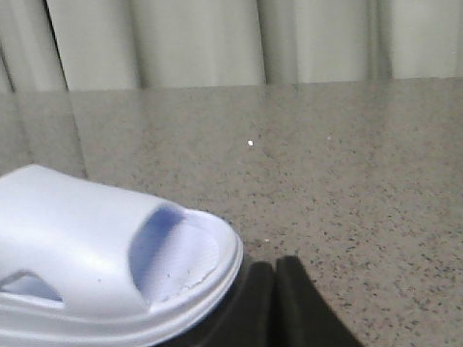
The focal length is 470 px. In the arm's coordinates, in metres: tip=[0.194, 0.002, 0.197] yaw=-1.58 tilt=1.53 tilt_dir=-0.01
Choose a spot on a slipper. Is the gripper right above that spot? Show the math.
Slipper: at (80, 267)
Going straight down, the gripper lands: below the image
Gap right in the image ≈ -0.088 m
Gap up in the image ≈ 0.081 m
Image right, in the arm's axes = (cos(yaw), sin(yaw)) = (cos(-1.58), sin(-1.58)) = (-0.009, -1.000)
Image up, in the arm's axes = (-sin(yaw), cos(yaw)) = (1.000, -0.009)
Move = gap right × image right + gap up × image up = -0.088 × (-0.009, -1.000) + 0.081 × (1.000, -0.009) = (0.082, 0.087) m
Target = tip + move = (0.194, 0.002) + (0.082, 0.087) = (0.276, 0.089) m
Length of the move = √(0.082² + 0.087²) = 0.120 m
Lined up (within 0.02 m)? 0.120 ≥ 0.02, so no
